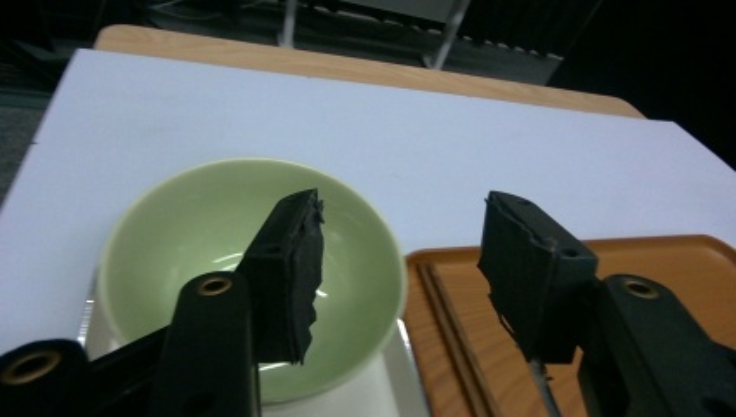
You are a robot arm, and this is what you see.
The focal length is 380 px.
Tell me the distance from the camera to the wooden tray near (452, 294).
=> 24.9 cm
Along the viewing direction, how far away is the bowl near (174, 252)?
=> 18.2 cm
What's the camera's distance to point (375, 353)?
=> 14.0 cm
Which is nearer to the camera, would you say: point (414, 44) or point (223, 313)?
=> point (223, 313)
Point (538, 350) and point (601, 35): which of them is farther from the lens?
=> point (601, 35)
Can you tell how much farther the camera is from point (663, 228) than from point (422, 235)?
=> 10.1 cm
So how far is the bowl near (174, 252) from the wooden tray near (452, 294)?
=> 16.8 cm
